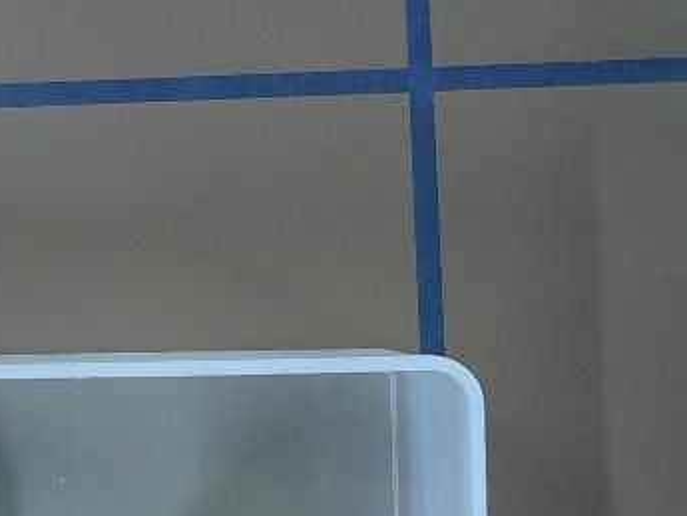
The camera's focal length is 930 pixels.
The camera is separated from point 56,507 by 370mm.
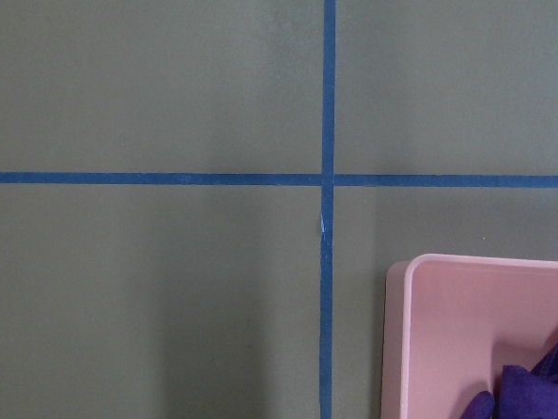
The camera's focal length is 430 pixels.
The camera is separated from point 426,224 by 360mm.
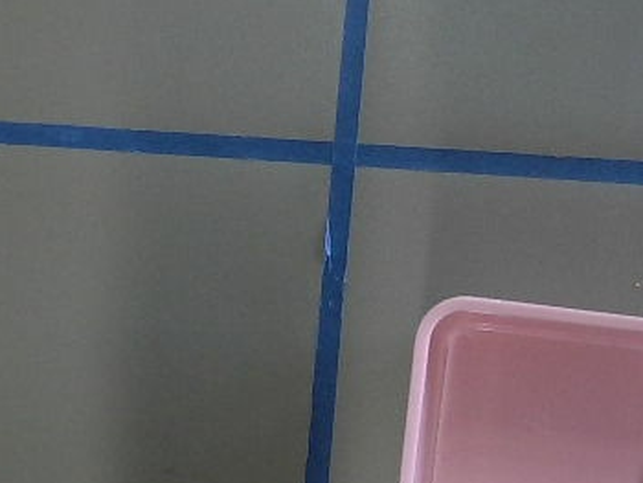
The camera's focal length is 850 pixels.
The camera is separated from point 625,362 by 341mm.
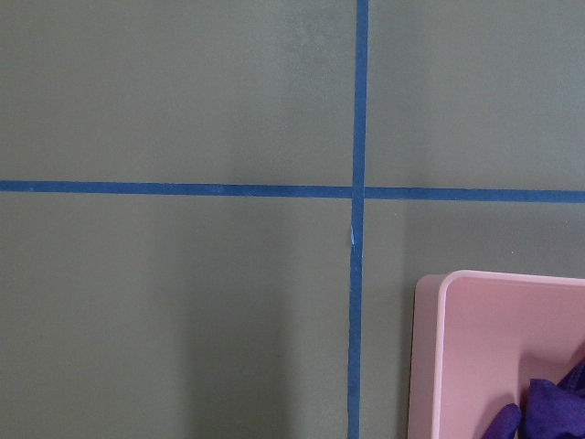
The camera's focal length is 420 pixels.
The camera is separated from point 445,380 by 342mm.
